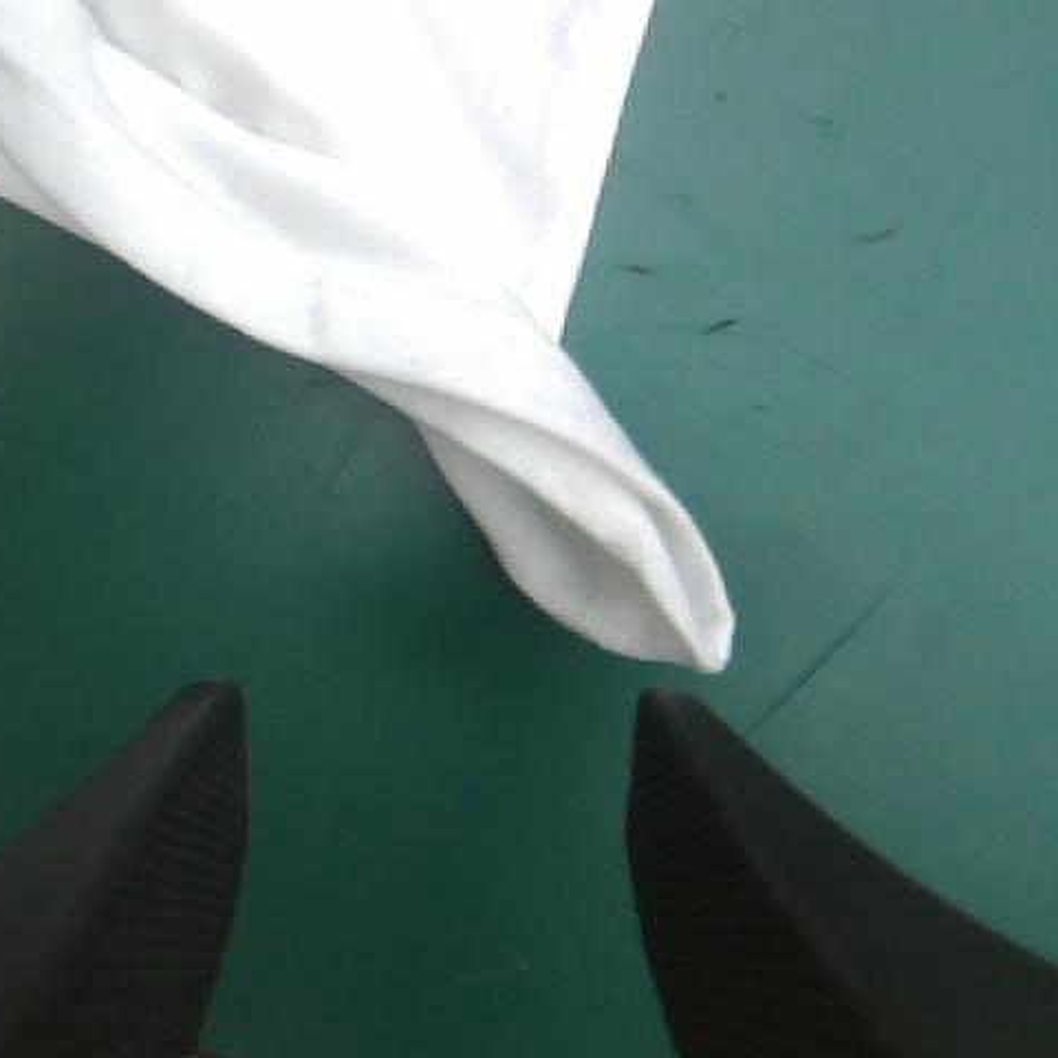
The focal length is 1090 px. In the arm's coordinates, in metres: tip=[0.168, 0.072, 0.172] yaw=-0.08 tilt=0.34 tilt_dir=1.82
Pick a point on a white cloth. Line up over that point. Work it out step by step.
White cloth: pixel (362, 177)
Spot straight below the gripper: (483, 621)
Gap right in the image: about -0.024 m
Gap up in the image: about 0.084 m
Image right, in the arm's axes = (cos(yaw), sin(yaw)) = (cos(-0.08), sin(-0.08)) = (0.997, -0.080)
Image up, in the arm's axes = (-sin(yaw), cos(yaw)) = (0.080, 0.997)
Move = gap right * image right + gap up * image up = -0.024 * (0.997, -0.080) + 0.084 * (0.080, 0.997) = (-0.017, 0.086) m
Goal = tip + move = (0.168, 0.072) + (-0.017, 0.086) = (0.151, 0.158) m
Distance to move = sqrt((-0.017)^2 + 0.086^2) = 0.088 m
Already lined up (within 0.02 m)? 0.088 >= 0.02, so no
